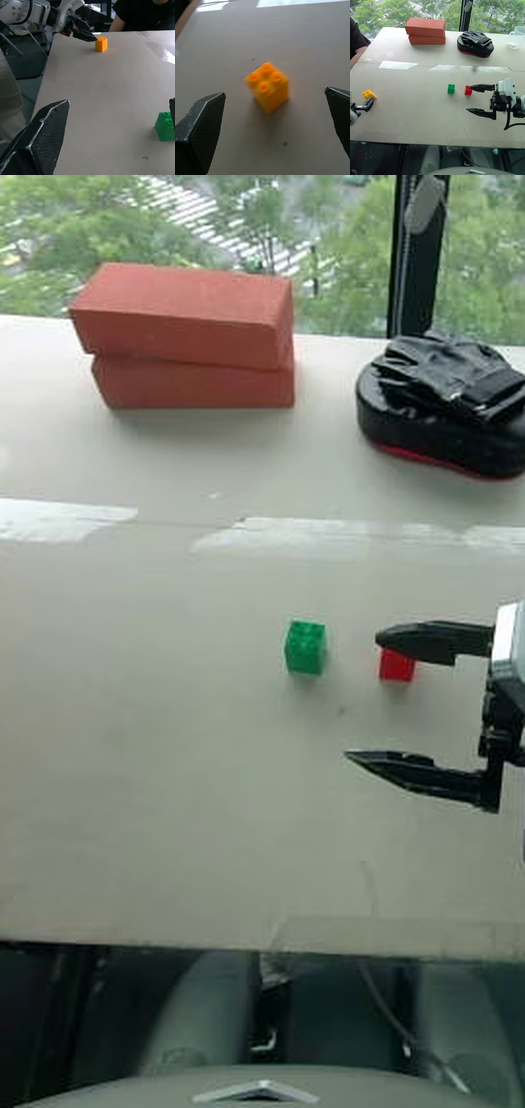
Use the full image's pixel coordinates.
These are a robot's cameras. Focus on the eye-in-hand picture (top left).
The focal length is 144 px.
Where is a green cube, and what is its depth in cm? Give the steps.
Pixel: (165, 126)
Endpoints: (160, 112), (167, 141)
Size in the image = √((167 - 160)² + (141 - 112)²) = 30 px
Actual size ≈ 4.7 cm
Depth = focal length × actual size / size in the image = 144 × 4.7 / 30 = 22.6 cm
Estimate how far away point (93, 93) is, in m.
0.315
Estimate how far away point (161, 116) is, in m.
0.220
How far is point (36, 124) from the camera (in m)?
0.065
